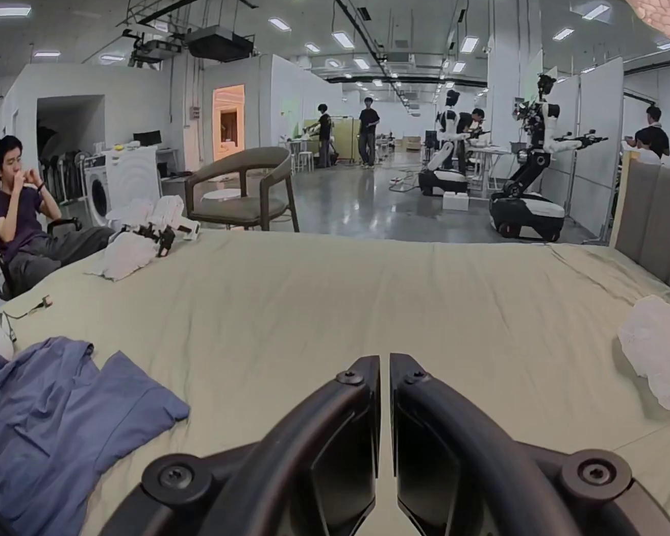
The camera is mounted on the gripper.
The depth of the surface at [455, 14] is 15.0 feet.
From the viewpoint of this photo, the surface at [290, 86] is 21.6 feet away.
In camera coordinates, the surface at [382, 193] has a depth of 13.8 feet.
Depth-wise, of the surface at [368, 354] and the surface at [418, 46], the nearer is the surface at [368, 354].
The surface at [338, 180] lies at roughly 17.6 feet from the camera.
